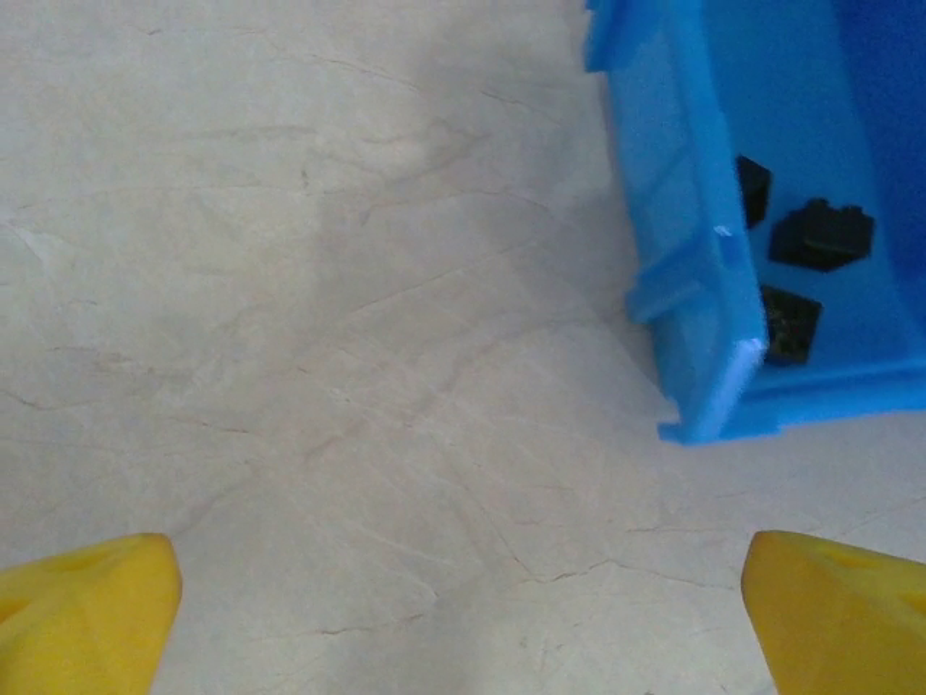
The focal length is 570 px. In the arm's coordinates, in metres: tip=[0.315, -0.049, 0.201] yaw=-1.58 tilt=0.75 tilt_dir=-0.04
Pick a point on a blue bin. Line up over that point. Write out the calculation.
Blue bin: at (808, 87)
Spot straight below the gripper: (444, 536)
Error right in the picture: about 0.207 m
Error up in the picture: about 0.241 m
Picture right, in the arm's axes = (cos(yaw), sin(yaw)) = (cos(-1.58), sin(-1.58)) = (-0.009, -1.000)
Picture up, in the arm's axes = (-sin(yaw), cos(yaw)) = (1.000, -0.009)
Move = error right * picture right + error up * picture up = 0.207 * (-0.009, -1.000) + 0.241 * (1.000, -0.009) = (0.239, -0.209) m
Target = tip + move = (0.315, -0.049) + (0.239, -0.209) = (0.554, -0.258) m
Length of the move = sqrt(0.239^2 + (-0.209)^2) = 0.317 m
Lined up already (within 0.02 m)? 0.317 >= 0.02, so no
